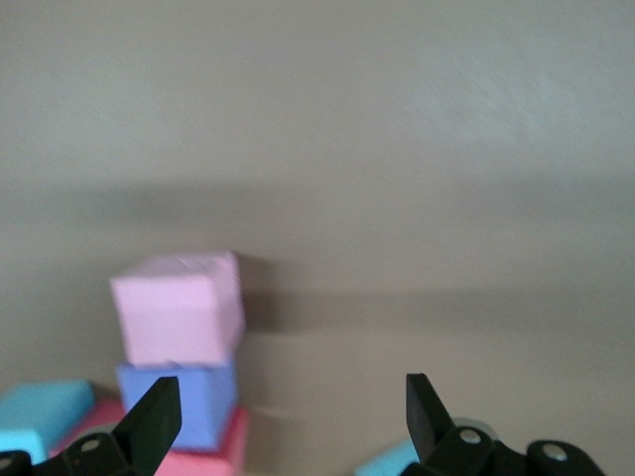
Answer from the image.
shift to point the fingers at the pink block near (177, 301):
3.0 inches left, 0.5 inches up
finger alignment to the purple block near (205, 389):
2.5 inches left, 1.9 inches down
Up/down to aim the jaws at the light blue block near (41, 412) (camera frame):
down
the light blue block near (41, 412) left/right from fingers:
7.6 inches left
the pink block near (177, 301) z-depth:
9.3 inches
